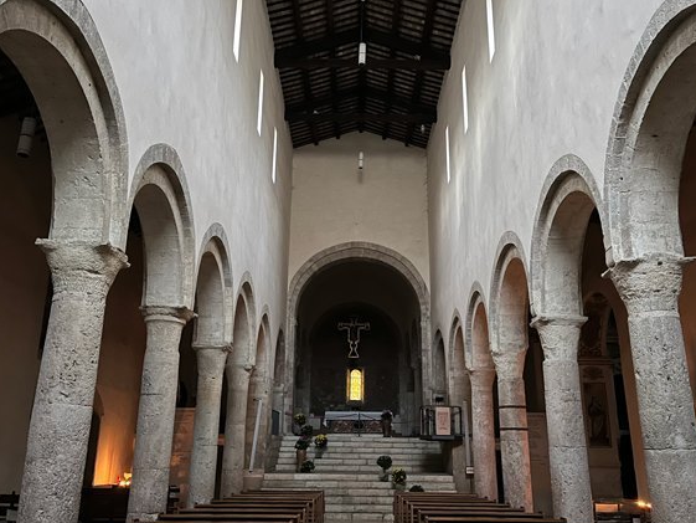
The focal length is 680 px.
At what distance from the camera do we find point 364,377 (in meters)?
27.5

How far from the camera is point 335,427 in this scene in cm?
2089

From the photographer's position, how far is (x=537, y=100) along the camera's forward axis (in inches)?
349

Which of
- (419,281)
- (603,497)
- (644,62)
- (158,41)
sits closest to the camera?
(644,62)

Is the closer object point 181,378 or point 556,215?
point 556,215

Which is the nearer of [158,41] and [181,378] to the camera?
[158,41]

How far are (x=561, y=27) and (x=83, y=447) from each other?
22.1ft

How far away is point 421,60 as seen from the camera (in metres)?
16.7

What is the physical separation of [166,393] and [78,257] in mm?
3007

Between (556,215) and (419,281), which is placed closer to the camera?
(556,215)

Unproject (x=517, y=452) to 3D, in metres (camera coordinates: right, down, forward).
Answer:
(2.73, 3.06, 10.84)

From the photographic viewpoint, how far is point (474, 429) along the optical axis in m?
13.2

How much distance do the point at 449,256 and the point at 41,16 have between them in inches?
480

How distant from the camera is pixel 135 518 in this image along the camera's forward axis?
809 centimetres

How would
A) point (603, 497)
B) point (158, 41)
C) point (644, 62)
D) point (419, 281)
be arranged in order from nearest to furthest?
point (644, 62) → point (158, 41) → point (603, 497) → point (419, 281)

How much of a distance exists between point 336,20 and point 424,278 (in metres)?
7.77

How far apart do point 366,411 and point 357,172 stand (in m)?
9.92

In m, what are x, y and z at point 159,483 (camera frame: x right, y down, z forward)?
(-2.29, 2.70, 8.28)

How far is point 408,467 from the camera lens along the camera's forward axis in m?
17.5

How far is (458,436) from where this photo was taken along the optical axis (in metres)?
15.5

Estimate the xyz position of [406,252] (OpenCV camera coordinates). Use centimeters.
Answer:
(176, -26, 2040)

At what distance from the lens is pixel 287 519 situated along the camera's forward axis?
707 centimetres

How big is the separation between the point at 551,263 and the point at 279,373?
483 inches
